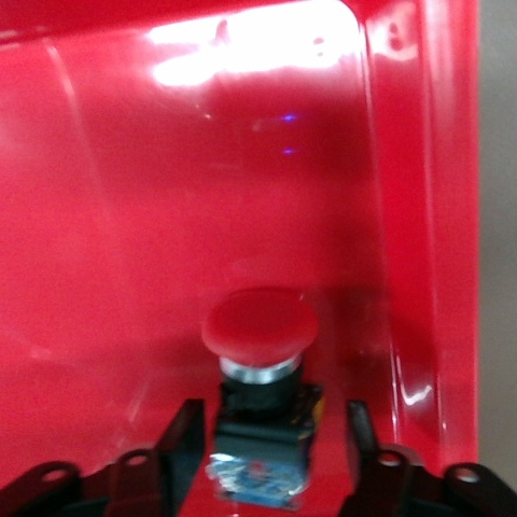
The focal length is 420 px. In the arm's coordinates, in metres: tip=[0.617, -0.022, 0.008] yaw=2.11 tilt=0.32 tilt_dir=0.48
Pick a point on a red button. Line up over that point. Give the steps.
Red button: at (259, 329)
Spot straight below the gripper: (274, 421)
Offset right in the image: about -0.004 m
Offset up in the image: about 0.044 m
Image right, in the arm's axes = (cos(yaw), sin(yaw)) = (cos(2.11), sin(2.11)) = (-0.513, 0.858)
Image up, in the arm's axes = (-sin(yaw), cos(yaw)) = (-0.858, -0.513)
Move = offset right * image right + offset up * image up = -0.004 * (-0.513, 0.858) + 0.044 * (-0.858, -0.513) = (-0.036, -0.026) m
New position = tip + move = (0.617, -0.022) + (-0.036, -0.026) = (0.581, -0.048) m
Distance to move = sqrt((-0.036)^2 + (-0.026)^2) = 0.044 m
Lined up before moving (within 0.02 m)? 0.044 >= 0.02, so no
